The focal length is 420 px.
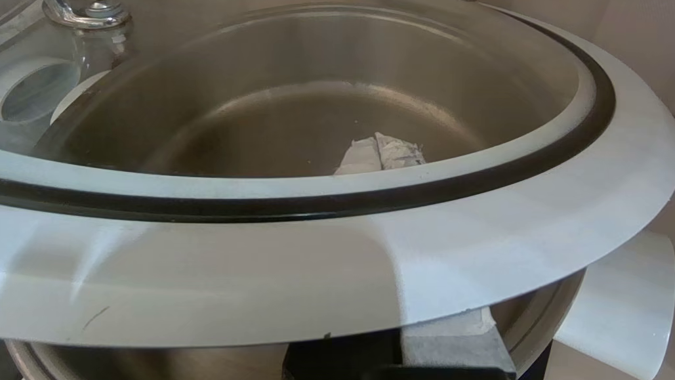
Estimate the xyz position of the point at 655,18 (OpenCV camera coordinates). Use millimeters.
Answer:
(233, -126, 298)

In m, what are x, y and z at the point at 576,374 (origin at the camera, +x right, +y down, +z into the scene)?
(0.147, 0.113, 0.258)

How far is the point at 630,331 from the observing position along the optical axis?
6.67 inches

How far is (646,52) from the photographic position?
0.317 metres

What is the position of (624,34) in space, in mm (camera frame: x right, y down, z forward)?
(222, -121, 316)

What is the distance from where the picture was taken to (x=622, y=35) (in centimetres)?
31.7

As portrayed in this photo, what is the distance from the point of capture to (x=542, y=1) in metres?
0.332

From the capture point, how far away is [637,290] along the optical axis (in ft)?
0.563

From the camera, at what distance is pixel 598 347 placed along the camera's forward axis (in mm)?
179

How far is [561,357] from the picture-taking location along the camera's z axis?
26.3 cm

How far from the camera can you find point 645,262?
0.177 meters

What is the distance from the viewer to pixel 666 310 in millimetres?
166
